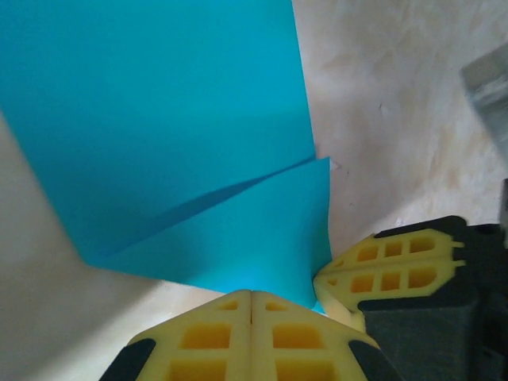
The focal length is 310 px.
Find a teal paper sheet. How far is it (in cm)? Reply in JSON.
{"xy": [151, 110], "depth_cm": 9.3}
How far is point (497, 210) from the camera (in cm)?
33.5
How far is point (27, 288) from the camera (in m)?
0.080
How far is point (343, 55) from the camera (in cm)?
14.2
